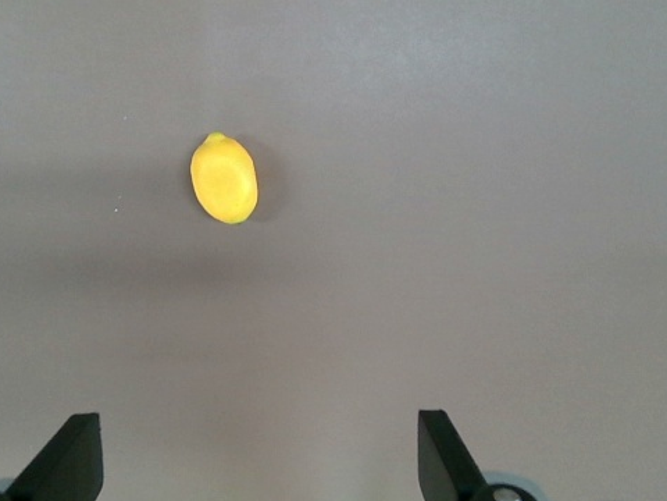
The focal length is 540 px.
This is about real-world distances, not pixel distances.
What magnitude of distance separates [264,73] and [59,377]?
1.364 ft

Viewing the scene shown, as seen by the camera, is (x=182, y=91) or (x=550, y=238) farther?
(x=550, y=238)

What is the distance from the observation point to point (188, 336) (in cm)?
59.9

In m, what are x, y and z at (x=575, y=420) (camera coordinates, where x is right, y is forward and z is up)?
(0.282, 0.656, -0.198)

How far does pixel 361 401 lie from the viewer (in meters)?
0.633

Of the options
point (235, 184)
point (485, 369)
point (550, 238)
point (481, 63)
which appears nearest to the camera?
point (235, 184)

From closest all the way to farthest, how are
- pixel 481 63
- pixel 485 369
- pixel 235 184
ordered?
pixel 235 184
pixel 481 63
pixel 485 369

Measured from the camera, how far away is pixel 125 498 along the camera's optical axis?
65.2 cm

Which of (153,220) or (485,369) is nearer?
(153,220)

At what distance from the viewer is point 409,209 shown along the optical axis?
574 millimetres

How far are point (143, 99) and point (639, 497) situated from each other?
74.0 cm

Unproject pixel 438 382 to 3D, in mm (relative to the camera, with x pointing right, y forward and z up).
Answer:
(119, 632, -150)

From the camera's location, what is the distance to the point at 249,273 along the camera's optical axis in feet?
1.913

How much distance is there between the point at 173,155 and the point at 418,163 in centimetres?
25.5

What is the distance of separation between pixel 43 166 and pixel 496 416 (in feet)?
1.895

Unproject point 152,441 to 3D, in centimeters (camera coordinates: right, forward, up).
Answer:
(-21.5, 63.3, -22.7)

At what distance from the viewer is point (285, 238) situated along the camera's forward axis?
1.887 ft

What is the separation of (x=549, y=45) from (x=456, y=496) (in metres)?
0.526

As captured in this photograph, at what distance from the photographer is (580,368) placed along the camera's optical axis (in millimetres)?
637

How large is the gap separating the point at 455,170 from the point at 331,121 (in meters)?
0.138

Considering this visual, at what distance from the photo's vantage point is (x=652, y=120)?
1.849ft

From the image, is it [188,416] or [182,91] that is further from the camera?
[188,416]

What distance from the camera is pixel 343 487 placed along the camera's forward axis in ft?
2.179
